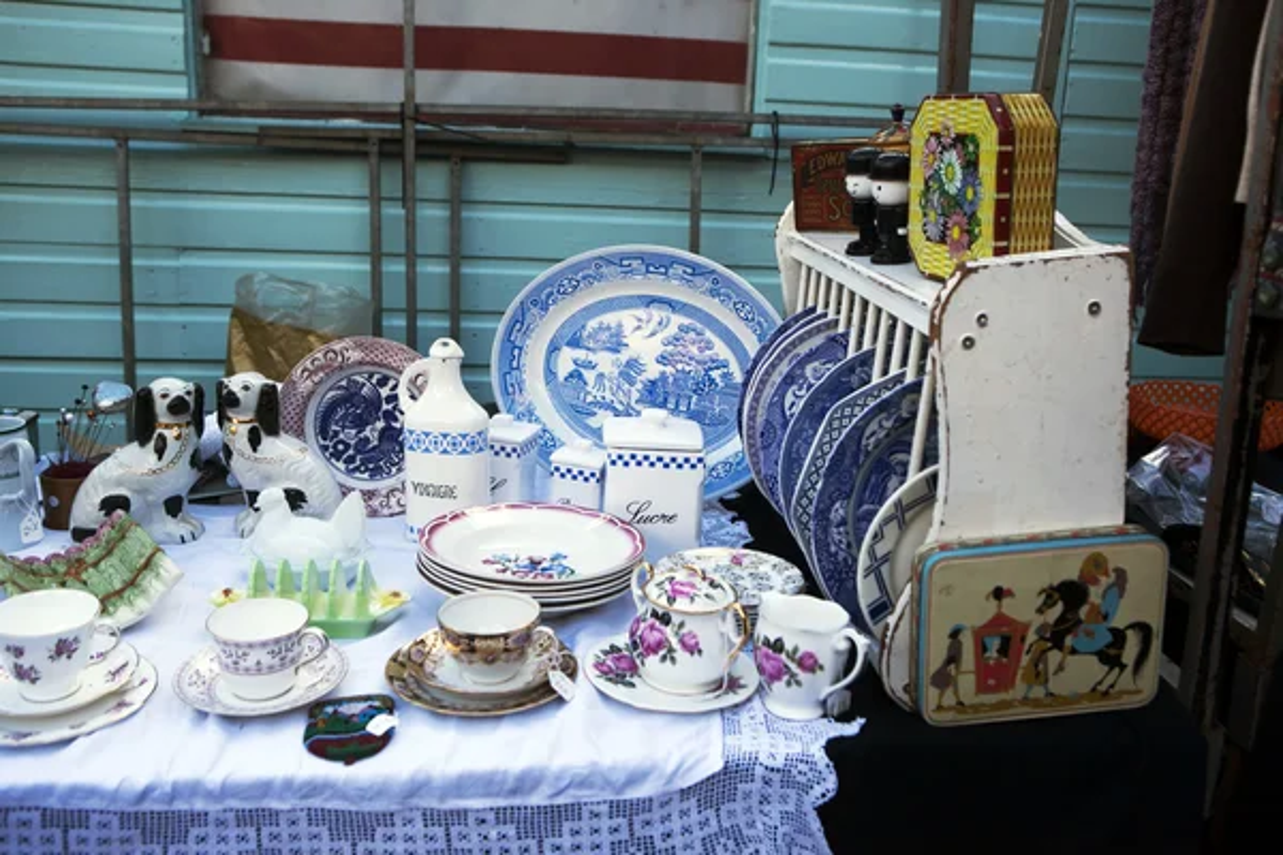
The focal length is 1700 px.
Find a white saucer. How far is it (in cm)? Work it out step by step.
Location: (227, 704)
Endpoints: (174, 691), (345, 676)
Apparent span = √((345 − 174)² + (691 − 676)²) = 172 px
Physical span ≈ 14.4 cm
Depth = focal length × physical span ÷ apparent span = 1700 × 14.4 ÷ 172 = 142.3 cm
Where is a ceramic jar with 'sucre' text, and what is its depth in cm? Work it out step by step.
Location: (655, 479)
Endpoints: (642, 411), (672, 552)
Apparent span = √((672 − 642)² + (552 − 411)²) = 144 px
Physical span ≈ 14.3 cm
Depth = focal length × physical span ÷ apparent span = 1700 × 14.3 ÷ 144 = 168.8 cm
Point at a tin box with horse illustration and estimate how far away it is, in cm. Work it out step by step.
Location: (1038, 625)
Endpoints: (914, 650), (1164, 599)
Apparent span = √((1164 − 914)² + (650 − 599)²) = 255 px
Physical span ≈ 21.5 cm
Depth = focal length × physical span ÷ apparent span = 1700 × 21.5 ÷ 255 = 143.3 cm
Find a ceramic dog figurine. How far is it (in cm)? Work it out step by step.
Location: (150, 467)
Endpoints: (78, 541), (195, 383)
Apparent span = √((195 − 78)² + (541 − 383)²) = 197 px
Physical span ≈ 19.4 cm
Depth = focal length × physical span ÷ apparent span = 1700 × 19.4 ÷ 197 = 167.4 cm
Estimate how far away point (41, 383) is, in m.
2.485
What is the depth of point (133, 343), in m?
2.391
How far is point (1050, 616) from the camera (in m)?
1.435
